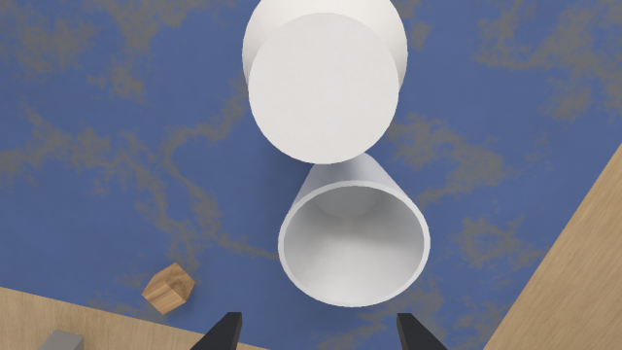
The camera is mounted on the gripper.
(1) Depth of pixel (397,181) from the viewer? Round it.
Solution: 27 centimetres
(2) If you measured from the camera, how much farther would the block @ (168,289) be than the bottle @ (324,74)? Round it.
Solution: 21 centimetres
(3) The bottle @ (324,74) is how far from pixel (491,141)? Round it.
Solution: 22 centimetres
